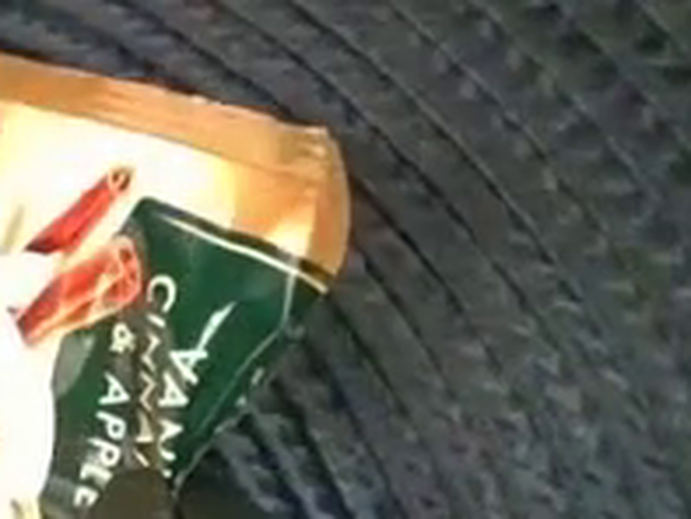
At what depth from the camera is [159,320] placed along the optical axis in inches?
4.50

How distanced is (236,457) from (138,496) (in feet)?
0.10

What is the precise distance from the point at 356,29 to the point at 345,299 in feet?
0.09

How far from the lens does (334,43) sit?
0.13 m

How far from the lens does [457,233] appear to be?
0.397 feet

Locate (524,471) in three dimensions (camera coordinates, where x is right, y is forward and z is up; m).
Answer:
(0.017, 0.117, -0.021)

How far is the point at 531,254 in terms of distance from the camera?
119 mm

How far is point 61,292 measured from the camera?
0.390ft

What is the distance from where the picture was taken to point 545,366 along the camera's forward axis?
117 mm

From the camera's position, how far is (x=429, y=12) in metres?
0.12

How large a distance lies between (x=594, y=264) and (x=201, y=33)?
0.05 metres

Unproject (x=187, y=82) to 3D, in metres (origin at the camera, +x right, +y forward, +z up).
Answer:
(-0.018, 0.131, 0.020)

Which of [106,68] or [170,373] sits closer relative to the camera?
[170,373]

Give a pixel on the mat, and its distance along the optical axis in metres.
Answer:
(615, 212), 0.117 metres

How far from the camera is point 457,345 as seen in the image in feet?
0.39

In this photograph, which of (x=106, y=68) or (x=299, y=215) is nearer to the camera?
(x=299, y=215)

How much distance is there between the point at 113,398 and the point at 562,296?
1.78 inches
